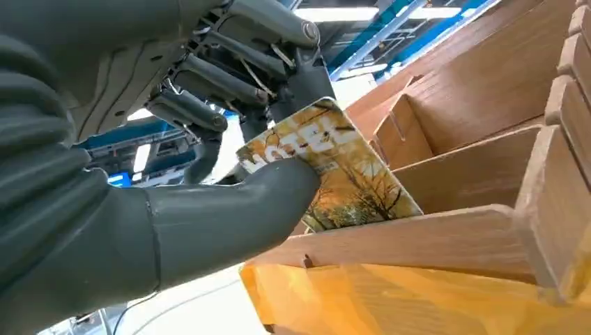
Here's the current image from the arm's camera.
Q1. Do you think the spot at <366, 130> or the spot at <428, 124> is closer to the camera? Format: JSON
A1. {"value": "spot at <428, 124>"}

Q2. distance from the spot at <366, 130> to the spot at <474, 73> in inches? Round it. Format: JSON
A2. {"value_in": 3}

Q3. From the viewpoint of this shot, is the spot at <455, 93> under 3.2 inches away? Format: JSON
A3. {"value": false}

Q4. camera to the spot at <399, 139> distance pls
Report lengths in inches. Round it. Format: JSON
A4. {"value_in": 7}

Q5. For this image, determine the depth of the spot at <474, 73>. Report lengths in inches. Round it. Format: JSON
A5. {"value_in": 7}

